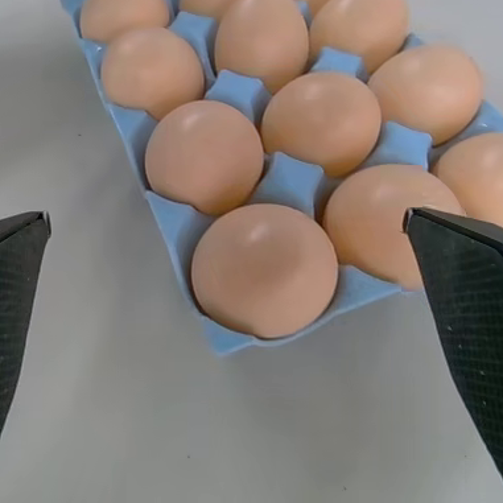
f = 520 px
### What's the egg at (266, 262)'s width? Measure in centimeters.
Roughly 4.3 centimeters.

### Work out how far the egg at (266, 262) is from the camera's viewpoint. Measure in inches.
5.9 inches from the camera.

